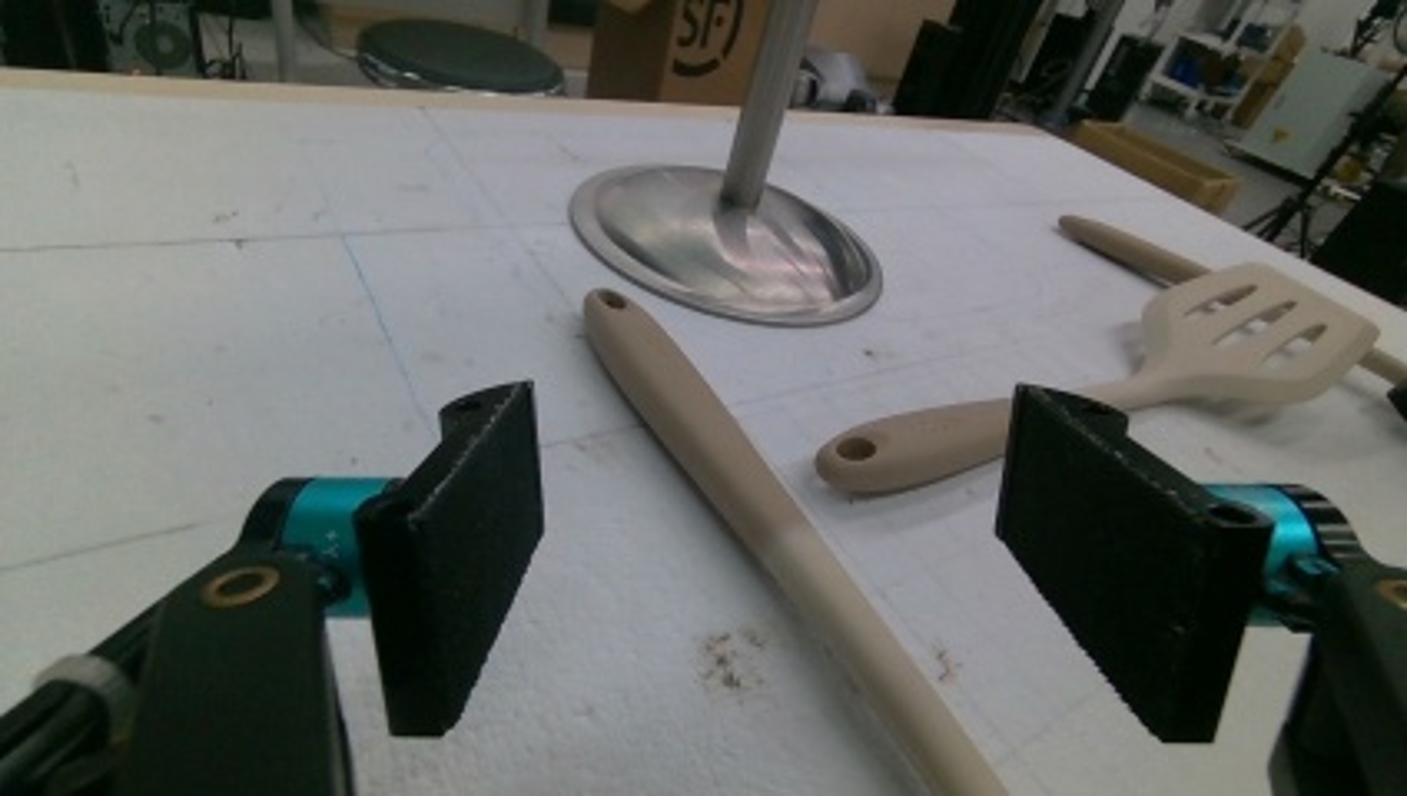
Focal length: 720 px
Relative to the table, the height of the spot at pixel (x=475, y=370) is 0.0 centimeters.
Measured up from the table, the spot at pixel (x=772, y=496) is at 1.7 centimeters.
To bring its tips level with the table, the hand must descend 7.3 centimeters.
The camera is 14.5 centimeters above the table.
